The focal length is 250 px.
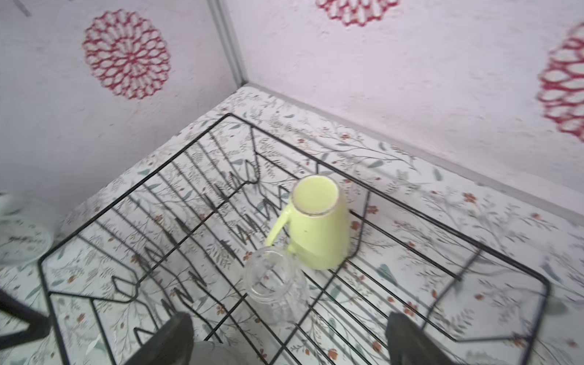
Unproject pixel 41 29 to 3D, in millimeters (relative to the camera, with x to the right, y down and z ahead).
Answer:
(-455, -258, 446)

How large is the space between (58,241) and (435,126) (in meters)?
0.75

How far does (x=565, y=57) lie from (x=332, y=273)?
36.5 centimetres

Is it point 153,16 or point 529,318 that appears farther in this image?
point 153,16

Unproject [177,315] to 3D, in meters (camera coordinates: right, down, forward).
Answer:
(-0.042, 0.045, 0.088)

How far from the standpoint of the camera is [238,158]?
21.14 inches

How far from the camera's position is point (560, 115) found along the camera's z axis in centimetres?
32.3

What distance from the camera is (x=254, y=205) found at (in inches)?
17.65

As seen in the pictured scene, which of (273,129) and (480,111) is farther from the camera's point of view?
(273,129)

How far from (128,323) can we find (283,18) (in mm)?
595

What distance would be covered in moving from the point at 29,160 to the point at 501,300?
0.85 metres

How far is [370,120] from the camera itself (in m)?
0.54

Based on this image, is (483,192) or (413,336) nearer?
(413,336)

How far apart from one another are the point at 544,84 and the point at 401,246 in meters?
0.26

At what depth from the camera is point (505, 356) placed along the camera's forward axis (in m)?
0.26

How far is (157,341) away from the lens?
0.246 feet

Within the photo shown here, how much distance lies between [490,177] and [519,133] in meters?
0.08

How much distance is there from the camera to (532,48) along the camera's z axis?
0.30m

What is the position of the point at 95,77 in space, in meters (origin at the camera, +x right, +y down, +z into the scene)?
(-0.423, -0.211, 0.528)

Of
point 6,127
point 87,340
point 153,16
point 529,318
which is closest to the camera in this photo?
point 529,318

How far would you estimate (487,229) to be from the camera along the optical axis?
0.35 metres

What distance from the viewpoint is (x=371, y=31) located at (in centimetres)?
42.2

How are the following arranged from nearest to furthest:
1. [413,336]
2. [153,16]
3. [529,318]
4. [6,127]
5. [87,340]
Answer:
[413,336]
[529,318]
[87,340]
[6,127]
[153,16]
